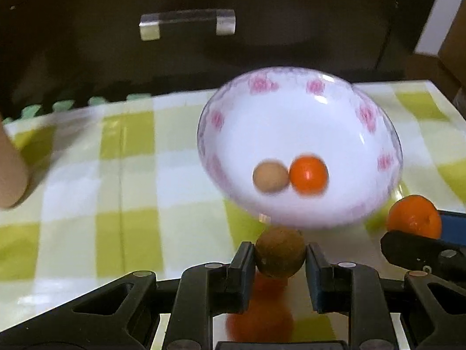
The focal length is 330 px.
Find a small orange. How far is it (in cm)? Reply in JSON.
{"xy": [308, 175], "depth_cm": 26.0}
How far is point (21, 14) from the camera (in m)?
0.21
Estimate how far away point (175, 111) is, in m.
0.32
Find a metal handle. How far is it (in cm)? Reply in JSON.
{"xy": [225, 23], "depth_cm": 27.7}
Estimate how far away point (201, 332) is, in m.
0.07
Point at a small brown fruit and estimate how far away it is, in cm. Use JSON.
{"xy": [269, 177], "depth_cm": 25.9}
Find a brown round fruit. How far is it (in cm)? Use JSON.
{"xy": [280, 252], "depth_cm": 14.0}
